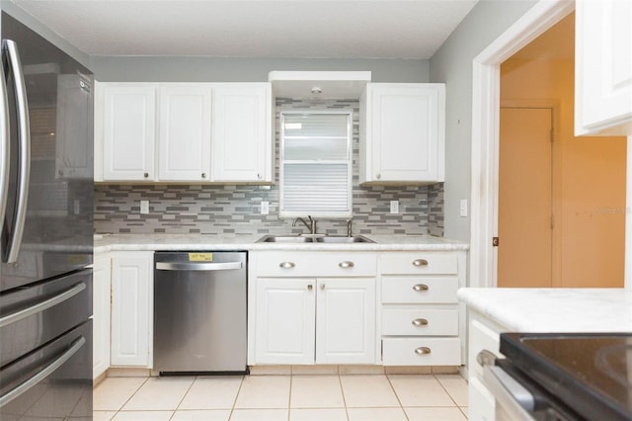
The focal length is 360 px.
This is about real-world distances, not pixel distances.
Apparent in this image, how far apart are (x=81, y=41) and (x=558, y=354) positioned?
3442 mm

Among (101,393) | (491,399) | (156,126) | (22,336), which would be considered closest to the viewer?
(491,399)

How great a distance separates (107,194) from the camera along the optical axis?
300 centimetres

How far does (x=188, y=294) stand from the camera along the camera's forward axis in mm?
2252

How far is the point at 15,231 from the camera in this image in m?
1.15

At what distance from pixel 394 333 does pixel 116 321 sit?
1.79m

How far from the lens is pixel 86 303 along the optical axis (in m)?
1.62

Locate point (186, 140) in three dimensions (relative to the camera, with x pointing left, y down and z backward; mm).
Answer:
(980, -525, -2686)

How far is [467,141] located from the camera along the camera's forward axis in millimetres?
2328

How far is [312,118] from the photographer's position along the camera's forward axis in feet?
10.2

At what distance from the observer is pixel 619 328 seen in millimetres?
798

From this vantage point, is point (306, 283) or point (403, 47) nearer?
point (306, 283)

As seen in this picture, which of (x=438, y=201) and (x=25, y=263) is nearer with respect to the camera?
(x=25, y=263)

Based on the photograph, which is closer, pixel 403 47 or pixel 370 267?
pixel 370 267

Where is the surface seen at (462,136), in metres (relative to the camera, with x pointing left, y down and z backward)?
(-0.99, -0.50, -2.40)

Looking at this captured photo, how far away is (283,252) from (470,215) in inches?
48.1

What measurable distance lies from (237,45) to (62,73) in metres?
1.65

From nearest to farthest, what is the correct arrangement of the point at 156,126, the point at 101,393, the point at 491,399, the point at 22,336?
1. the point at 491,399
2. the point at 22,336
3. the point at 101,393
4. the point at 156,126

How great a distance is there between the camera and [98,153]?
8.67 ft

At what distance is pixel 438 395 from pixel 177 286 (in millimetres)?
1733

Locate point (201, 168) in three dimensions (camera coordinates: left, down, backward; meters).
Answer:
(0.86, -0.32, -2.69)

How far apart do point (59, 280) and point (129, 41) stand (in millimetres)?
2093

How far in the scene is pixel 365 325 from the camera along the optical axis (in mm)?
2324
